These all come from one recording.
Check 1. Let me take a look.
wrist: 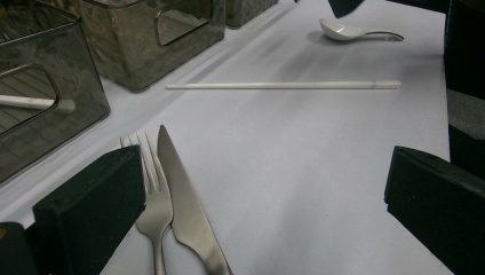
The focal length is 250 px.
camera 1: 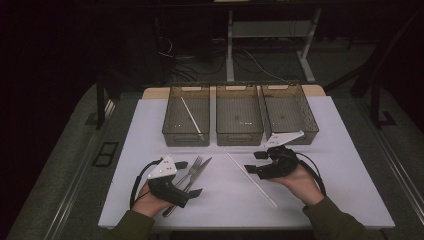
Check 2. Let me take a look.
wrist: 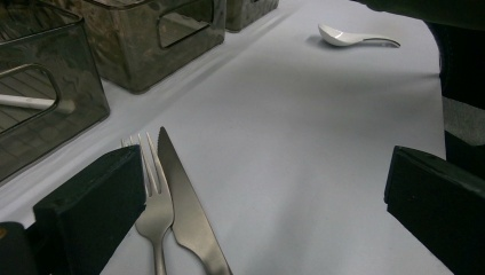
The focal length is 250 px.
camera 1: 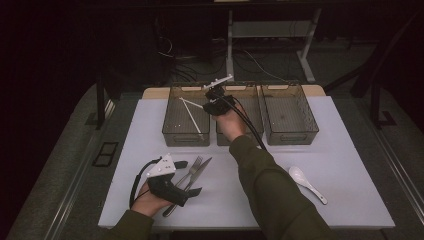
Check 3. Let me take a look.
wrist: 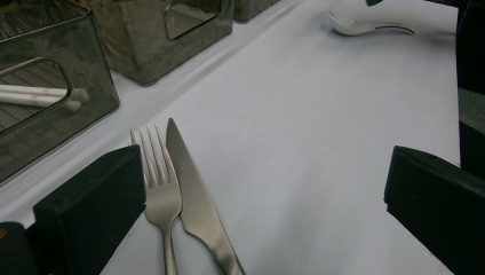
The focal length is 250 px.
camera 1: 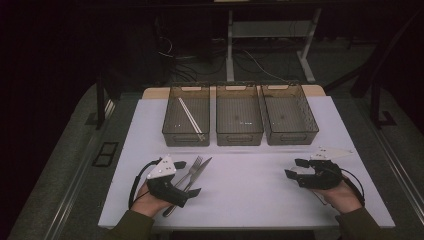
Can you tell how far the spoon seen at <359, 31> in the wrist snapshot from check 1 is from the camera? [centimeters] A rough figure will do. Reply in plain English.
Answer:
Maybe 34 cm.
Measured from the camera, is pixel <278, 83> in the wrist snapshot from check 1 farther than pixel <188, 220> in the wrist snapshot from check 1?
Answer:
yes
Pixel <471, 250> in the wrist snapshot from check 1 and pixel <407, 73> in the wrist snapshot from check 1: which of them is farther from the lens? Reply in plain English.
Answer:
Pixel <407, 73> in the wrist snapshot from check 1 sits farther back.
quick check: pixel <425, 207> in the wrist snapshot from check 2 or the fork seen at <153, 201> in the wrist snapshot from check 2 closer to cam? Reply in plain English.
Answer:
Looks like pixel <425, 207> in the wrist snapshot from check 2.
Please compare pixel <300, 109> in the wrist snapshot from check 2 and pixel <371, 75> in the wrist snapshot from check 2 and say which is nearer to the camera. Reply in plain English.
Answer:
Pixel <300, 109> in the wrist snapshot from check 2.
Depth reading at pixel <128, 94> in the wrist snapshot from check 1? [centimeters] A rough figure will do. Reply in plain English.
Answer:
Looks like 23 cm.
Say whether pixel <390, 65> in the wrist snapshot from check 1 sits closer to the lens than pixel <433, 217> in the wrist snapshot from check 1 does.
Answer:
no
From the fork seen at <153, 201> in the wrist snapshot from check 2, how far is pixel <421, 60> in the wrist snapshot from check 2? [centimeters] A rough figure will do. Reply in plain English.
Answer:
approx 38 cm
